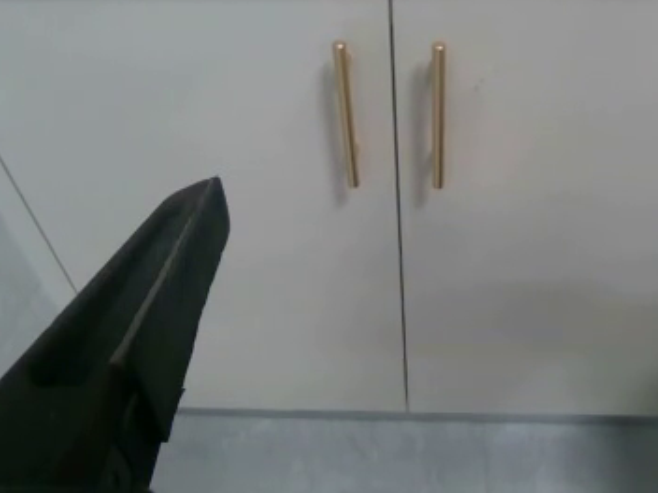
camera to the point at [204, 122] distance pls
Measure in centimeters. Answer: The point at [204, 122] sits 58.8 centimeters from the camera.
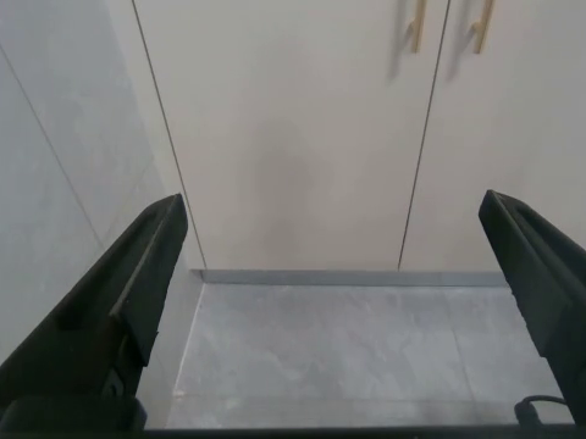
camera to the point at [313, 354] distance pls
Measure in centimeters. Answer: The point at [313, 354] sits 79.4 centimeters from the camera.
